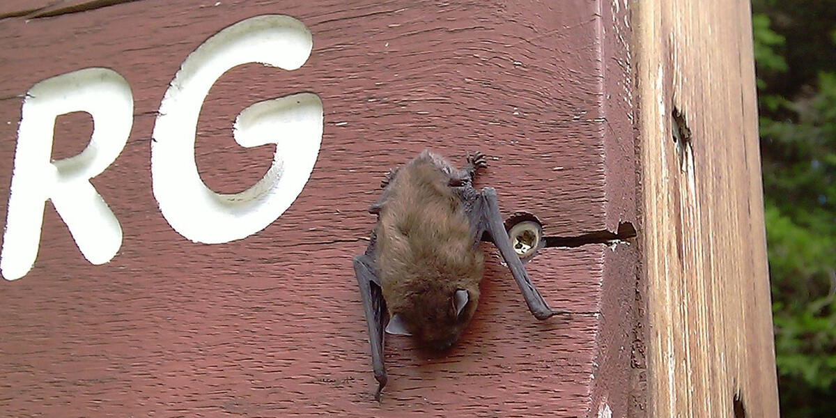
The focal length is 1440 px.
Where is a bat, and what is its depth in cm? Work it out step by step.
Location: (432, 256)
Endpoints: (379, 400), (469, 154)
Span in pixels = sqrt((469 - 379)^2 + (400 - 154)^2) = 262 px
Physical span: about 9.3 cm
Distance = focal length * physical span / span in pixels = 1440 * 9.3 / 262 = 51.1 cm
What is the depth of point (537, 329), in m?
0.490
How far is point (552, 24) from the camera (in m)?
0.516
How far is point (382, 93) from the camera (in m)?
0.534
